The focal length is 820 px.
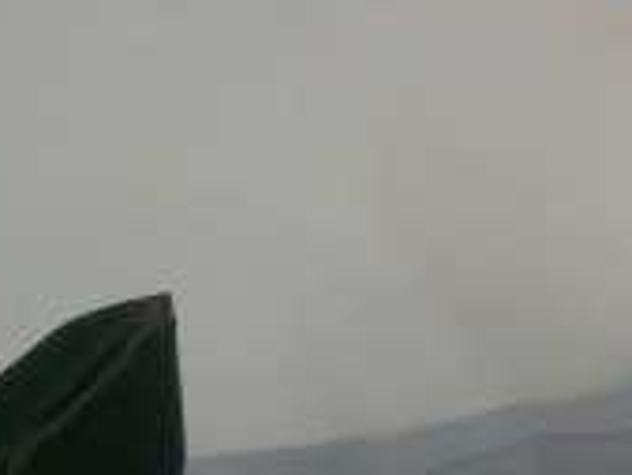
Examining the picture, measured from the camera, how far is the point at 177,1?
0.33 m

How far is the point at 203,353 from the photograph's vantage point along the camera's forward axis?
8.55 inches

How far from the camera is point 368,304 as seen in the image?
22.4 cm

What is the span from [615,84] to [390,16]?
90mm

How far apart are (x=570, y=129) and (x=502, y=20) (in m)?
0.07

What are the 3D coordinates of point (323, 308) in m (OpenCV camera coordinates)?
(0.003, 0.020, 0.224)

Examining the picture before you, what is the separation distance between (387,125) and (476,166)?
0.04 m

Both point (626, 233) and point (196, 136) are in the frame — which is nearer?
point (626, 233)

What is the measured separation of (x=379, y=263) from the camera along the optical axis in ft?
0.77

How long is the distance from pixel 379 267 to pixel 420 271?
0.039 ft

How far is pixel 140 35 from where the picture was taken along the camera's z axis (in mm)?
317

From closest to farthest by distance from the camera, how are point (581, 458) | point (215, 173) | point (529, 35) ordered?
point (581, 458) < point (215, 173) < point (529, 35)

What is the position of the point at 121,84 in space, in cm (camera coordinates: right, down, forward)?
(-6.5, -5.2, 29.8)

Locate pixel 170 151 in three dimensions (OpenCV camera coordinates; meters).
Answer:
(-0.045, -0.027, 0.273)

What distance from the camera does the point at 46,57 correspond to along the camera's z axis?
1.017 feet

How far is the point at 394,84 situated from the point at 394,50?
2.0 centimetres

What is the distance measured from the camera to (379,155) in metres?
0.27

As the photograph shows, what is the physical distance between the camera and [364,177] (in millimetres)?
258

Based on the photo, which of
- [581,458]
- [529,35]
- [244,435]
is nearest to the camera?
[581,458]

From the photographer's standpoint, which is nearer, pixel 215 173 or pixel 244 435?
pixel 244 435

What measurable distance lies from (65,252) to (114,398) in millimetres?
174

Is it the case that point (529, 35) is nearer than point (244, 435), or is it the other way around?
point (244, 435)

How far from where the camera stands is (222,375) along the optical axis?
0.21m
